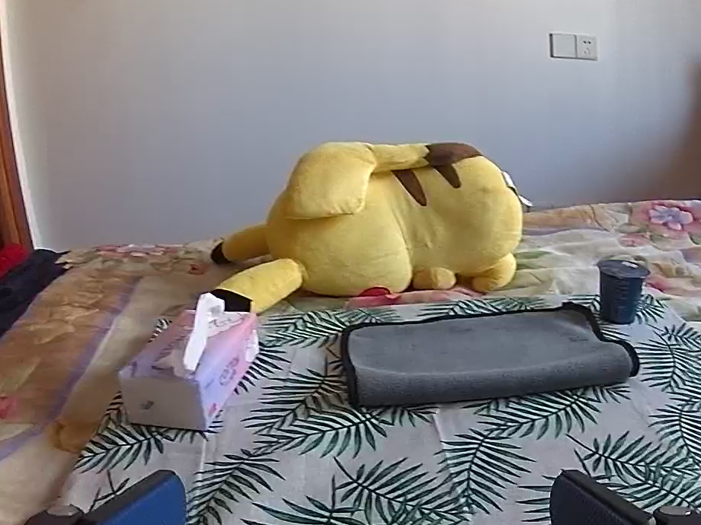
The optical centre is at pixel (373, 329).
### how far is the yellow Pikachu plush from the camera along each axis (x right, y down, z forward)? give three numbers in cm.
(3.7, -17.7, 77.6)

